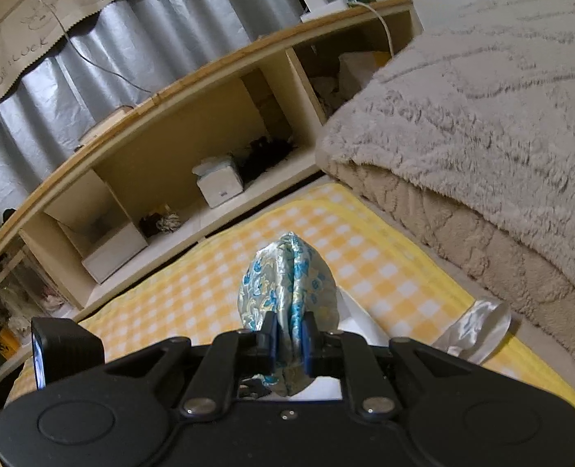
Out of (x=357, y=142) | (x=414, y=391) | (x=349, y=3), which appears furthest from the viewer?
(x=349, y=3)

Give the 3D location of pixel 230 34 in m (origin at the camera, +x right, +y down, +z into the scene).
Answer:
(-0.163, -0.562, 0.717)

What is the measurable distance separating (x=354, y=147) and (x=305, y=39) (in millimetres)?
295

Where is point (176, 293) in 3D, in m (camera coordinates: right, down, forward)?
(-0.196, 0.106, 0.507)

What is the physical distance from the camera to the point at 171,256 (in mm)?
621

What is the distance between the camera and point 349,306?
30.8cm

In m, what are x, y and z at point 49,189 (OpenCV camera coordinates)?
(-0.484, -0.095, 0.474)

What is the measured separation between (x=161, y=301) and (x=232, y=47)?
0.69 meters

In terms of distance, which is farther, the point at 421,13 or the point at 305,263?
the point at 421,13

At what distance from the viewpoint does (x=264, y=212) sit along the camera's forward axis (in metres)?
0.60

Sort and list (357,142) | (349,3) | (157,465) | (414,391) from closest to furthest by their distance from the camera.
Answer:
(157,465) → (414,391) → (357,142) → (349,3)

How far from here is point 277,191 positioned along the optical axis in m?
0.64

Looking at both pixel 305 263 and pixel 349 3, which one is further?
pixel 349 3

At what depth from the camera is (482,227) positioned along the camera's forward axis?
0.843 ft

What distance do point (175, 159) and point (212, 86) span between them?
26.9cm

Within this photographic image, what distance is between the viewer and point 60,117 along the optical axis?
663mm

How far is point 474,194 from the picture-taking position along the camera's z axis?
0.25 meters

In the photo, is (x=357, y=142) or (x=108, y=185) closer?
(x=357, y=142)

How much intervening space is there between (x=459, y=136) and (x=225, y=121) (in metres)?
0.66

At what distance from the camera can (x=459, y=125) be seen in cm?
24.3

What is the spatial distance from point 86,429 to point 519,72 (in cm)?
34.9

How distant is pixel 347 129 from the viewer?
0.42 metres

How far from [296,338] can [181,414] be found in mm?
71
